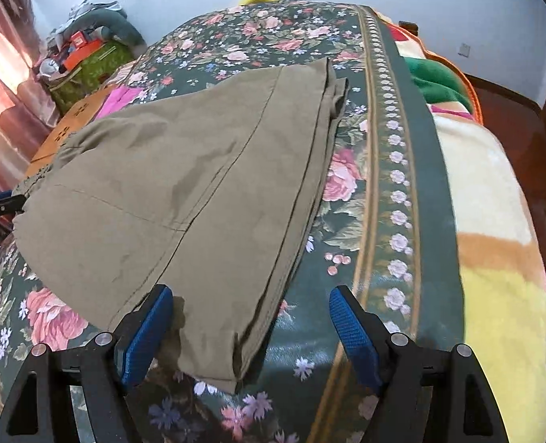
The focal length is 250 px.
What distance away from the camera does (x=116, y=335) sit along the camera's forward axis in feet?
0.22

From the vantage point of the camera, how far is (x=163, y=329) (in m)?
0.09

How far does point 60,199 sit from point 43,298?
98 millimetres

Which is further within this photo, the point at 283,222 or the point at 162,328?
the point at 283,222

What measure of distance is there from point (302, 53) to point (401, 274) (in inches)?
16.50

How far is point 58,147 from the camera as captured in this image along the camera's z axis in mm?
548

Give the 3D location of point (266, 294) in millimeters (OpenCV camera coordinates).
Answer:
(-3, 37, 121)

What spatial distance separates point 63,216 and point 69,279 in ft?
0.21

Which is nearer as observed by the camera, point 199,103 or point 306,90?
point 306,90

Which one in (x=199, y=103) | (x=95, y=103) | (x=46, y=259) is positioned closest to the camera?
(x=46, y=259)

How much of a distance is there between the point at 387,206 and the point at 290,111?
125mm

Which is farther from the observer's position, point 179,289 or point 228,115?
point 228,115

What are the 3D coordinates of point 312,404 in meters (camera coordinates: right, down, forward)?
(0.019, 0.079, 0.084)

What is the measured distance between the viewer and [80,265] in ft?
0.39

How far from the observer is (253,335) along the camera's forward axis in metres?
0.11

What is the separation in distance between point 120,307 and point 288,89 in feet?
0.80

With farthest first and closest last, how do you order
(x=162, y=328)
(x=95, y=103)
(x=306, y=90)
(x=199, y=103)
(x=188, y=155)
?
(x=95, y=103)
(x=199, y=103)
(x=306, y=90)
(x=188, y=155)
(x=162, y=328)

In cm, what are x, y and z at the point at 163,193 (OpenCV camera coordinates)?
(-7.8, -2.0, 16.4)

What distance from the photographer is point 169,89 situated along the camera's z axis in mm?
316

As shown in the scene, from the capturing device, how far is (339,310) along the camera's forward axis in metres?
0.10

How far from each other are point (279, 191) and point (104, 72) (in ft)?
5.56

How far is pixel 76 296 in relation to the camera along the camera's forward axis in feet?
0.34

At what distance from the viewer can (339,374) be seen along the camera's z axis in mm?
93
